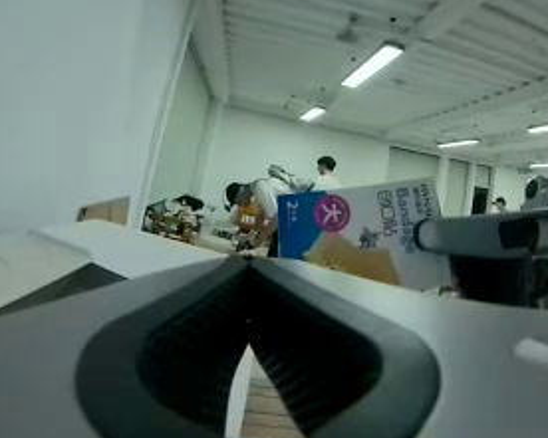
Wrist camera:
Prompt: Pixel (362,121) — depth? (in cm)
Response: approx. 594.5 centimetres

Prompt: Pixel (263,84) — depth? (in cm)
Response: approx. 481.8 centimetres

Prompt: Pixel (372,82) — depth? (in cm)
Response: approx. 390.9 centimetres

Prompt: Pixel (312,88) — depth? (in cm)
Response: approx. 459.7 centimetres

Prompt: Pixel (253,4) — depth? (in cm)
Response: approx. 239.9 centimetres

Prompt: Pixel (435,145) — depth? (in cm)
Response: approx. 621.5 centimetres

